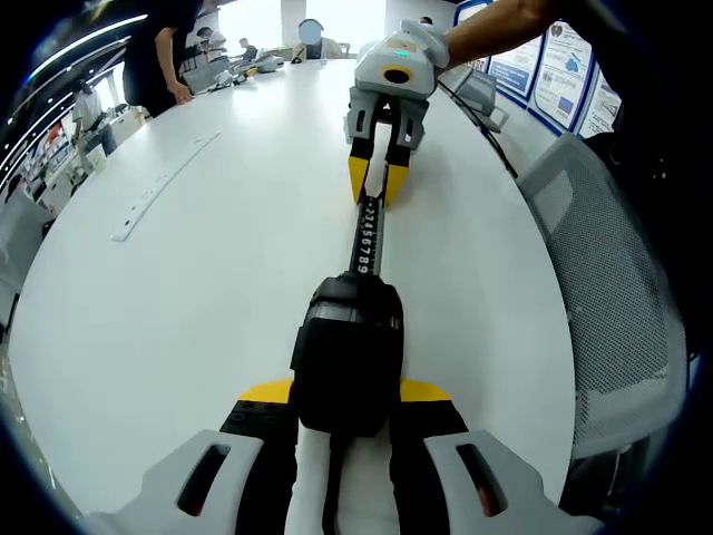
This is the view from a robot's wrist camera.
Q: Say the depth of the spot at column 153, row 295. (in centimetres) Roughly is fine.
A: 18 cm
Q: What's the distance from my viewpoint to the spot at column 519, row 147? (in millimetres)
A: 1720 mm
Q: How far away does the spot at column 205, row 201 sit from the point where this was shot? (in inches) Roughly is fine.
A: 10 in
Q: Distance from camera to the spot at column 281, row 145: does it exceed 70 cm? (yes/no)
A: no
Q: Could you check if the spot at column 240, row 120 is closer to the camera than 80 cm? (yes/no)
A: yes
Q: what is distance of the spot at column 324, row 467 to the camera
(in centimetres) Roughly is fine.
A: 12 cm
